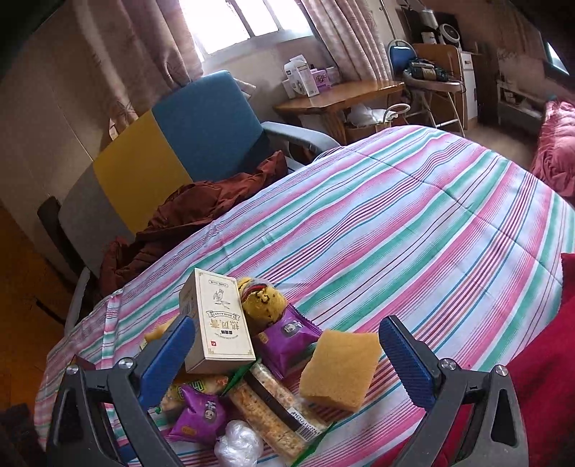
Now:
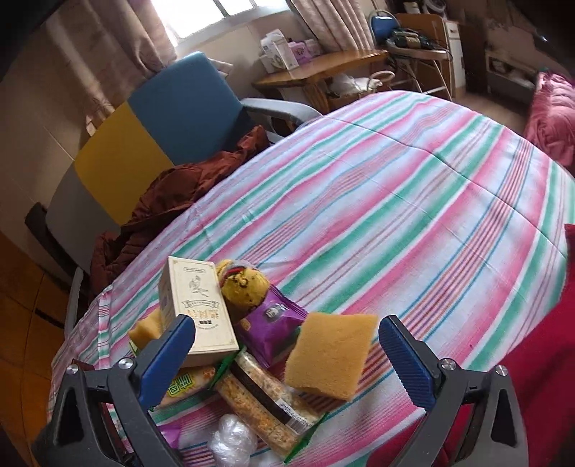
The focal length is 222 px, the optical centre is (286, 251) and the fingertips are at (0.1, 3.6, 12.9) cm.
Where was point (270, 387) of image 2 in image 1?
[282, 396]
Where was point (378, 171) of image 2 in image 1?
[392, 204]
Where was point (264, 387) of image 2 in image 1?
[277, 396]
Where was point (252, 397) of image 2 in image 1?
[264, 405]
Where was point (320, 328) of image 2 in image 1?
[333, 343]
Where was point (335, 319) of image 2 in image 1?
[347, 336]
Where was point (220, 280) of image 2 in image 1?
[241, 295]
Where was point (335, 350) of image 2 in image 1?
[346, 363]
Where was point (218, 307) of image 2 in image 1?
[238, 319]
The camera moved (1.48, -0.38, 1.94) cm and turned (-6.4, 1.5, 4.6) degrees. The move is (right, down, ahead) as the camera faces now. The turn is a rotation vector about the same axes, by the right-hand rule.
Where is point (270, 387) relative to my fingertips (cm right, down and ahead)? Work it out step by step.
Match in image 1: (282, 396)
Lens distortion: too large to triangulate
Estimated depth ≈ 15.7 cm
Right of the camera ≈ -1.3 cm
Down from the camera ≈ 11.1 cm
From the fingertips = (right, down, depth) - fingertips = (-1.3, 11.1, 15.7) - (0.1, 3.6, 12.9) = (-1.4, 7.5, 2.8) cm
Between the fingers? no
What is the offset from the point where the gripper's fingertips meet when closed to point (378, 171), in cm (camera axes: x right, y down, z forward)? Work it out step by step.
Match in image 1: (392, 204)
Lens distortion: too large to triangulate
Estimated depth ≈ 26.6 cm
Right of the camera ≈ 12.4 cm
Down from the camera ≈ -10.8 cm
From the fingertips = (right, down, depth) - fingertips = (12.4, -10.8, 26.6) - (0.1, 3.6, 12.9) = (12.3, -14.4, 13.7) cm
Between the fingers? no
